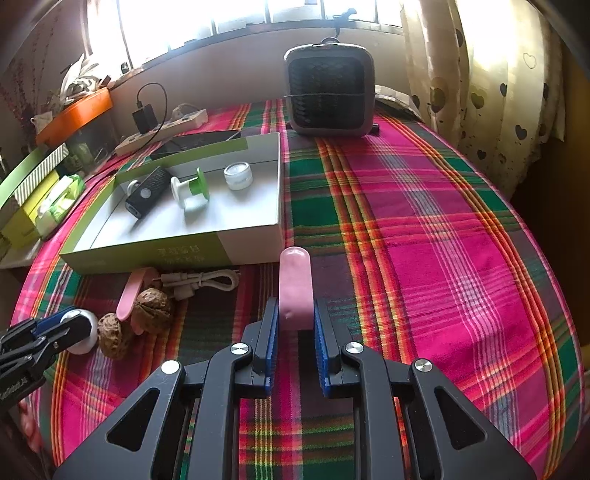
Q1. Is the grey fan heater sitting left or right of the small white jar in the photo?
A) left
B) right
A1. B

Q2. Is the small white jar over 0.07m across?
A) No
B) Yes
A2. A

Q3. Against the open green-and-white box at (250,243), is the small white jar farther from or nearer to the camera? Choose farther or closer.
A) farther
B) closer
A3. A

Q4. Which vertical direction in the image is the grey fan heater from the small white jar? Choose up or down.
A) up
B) down
A4. A

Q5. Hey, can you tell me whether the grey fan heater is closer to the camera or farther from it than the open green-and-white box at (250,243)?
A) closer
B) farther
A5. B

Q6. Does the width of the pink capsule-shaped case at (295,284) fall short of 0.03m?
A) No
B) Yes
A6. B

